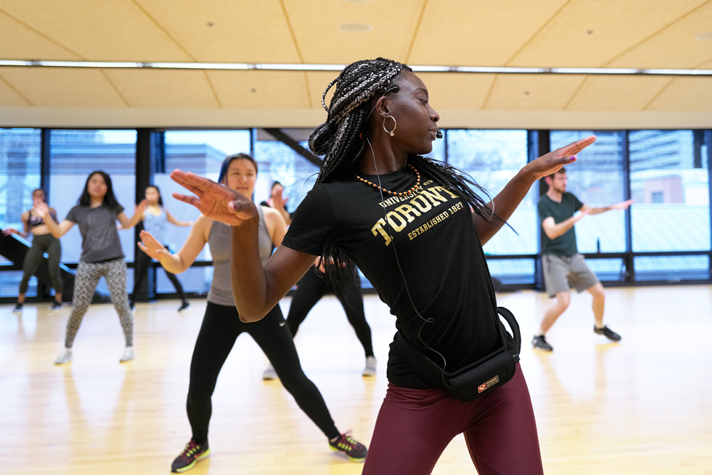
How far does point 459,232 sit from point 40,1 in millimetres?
5817

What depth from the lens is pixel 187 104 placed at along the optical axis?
299 inches

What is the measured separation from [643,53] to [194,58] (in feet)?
19.4

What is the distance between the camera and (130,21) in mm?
5512

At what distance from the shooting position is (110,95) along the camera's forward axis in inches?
289

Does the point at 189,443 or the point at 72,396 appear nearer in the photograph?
the point at 189,443

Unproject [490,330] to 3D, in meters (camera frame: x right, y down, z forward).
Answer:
(0.32, 0.22, 1.19)

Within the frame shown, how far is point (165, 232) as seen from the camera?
7516mm

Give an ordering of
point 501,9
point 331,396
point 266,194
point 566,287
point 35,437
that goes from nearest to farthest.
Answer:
1. point 35,437
2. point 331,396
3. point 566,287
4. point 501,9
5. point 266,194

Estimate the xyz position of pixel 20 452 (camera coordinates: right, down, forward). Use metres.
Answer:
(-1.79, 1.15, 2.65)

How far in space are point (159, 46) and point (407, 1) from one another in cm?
308

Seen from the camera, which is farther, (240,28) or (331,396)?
(240,28)

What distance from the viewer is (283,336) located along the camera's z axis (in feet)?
8.02

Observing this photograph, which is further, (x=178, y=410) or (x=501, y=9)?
(x=501, y=9)

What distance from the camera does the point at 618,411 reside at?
3072 mm

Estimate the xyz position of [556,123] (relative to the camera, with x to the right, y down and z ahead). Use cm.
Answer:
(350, -200, 869)

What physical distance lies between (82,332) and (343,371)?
138 inches

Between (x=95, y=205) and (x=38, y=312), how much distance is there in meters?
3.95

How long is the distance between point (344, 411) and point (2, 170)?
814 cm

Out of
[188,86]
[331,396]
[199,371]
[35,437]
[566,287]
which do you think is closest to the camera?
[199,371]

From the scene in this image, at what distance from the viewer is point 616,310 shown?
21.7 ft

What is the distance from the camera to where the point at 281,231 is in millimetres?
2697

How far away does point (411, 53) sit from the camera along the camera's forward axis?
6352mm
